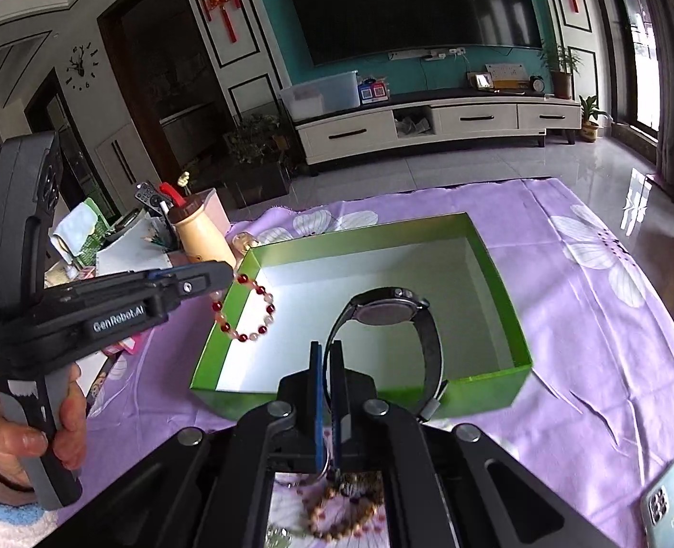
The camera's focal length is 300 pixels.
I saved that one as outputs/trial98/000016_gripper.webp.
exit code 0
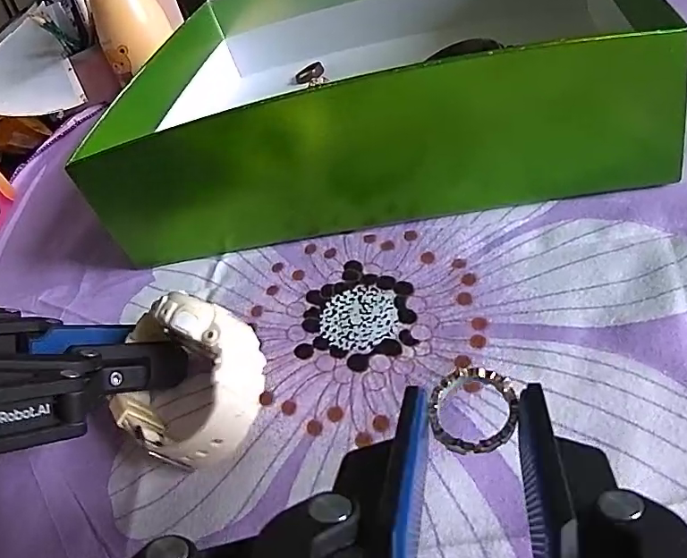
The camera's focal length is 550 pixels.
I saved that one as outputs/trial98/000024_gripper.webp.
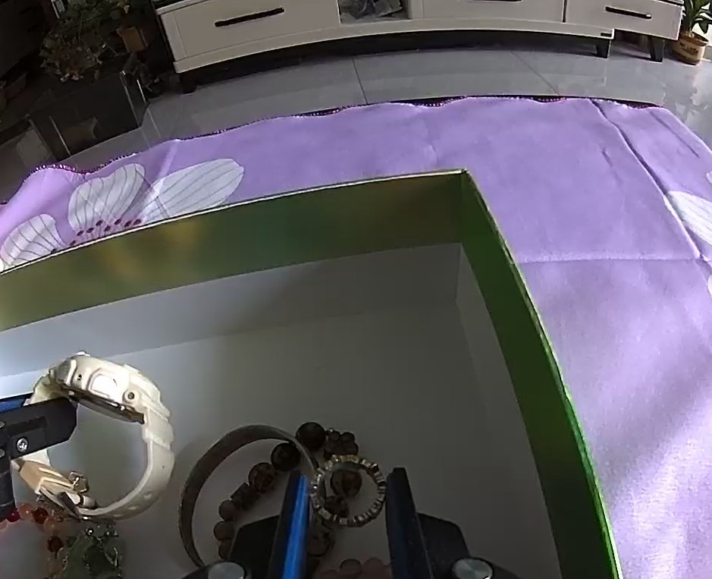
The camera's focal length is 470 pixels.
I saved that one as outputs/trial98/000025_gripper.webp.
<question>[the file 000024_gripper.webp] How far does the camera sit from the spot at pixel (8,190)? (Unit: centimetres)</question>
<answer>Estimated at 44.9 cm.</answer>
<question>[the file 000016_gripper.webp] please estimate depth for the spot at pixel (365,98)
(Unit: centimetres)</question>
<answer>Approximately 159.9 cm.</answer>
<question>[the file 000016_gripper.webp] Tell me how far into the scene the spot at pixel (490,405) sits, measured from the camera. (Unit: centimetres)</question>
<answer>It's roughly 20.1 cm from the lens.</answer>
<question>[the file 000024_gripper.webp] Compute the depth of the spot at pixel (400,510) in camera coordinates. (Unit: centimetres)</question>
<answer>It's about 8.0 cm away.</answer>
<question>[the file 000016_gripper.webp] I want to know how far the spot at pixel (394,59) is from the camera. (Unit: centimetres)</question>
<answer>The spot at pixel (394,59) sits about 156.4 cm away.</answer>
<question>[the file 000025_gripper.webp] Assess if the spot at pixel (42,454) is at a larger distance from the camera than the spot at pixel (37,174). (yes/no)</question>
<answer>no</answer>
